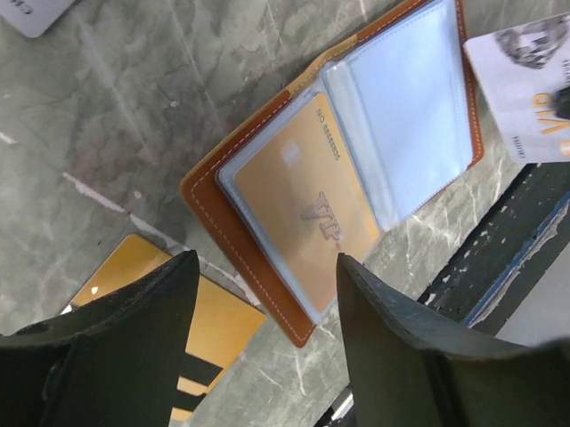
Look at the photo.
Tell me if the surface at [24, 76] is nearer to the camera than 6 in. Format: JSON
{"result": true}
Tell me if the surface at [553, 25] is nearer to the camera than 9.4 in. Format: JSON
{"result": true}
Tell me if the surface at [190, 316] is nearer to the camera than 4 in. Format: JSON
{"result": false}
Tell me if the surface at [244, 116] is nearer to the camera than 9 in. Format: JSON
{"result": true}
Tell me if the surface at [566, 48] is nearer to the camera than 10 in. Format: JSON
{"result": true}
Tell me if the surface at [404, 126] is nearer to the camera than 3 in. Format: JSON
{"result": false}
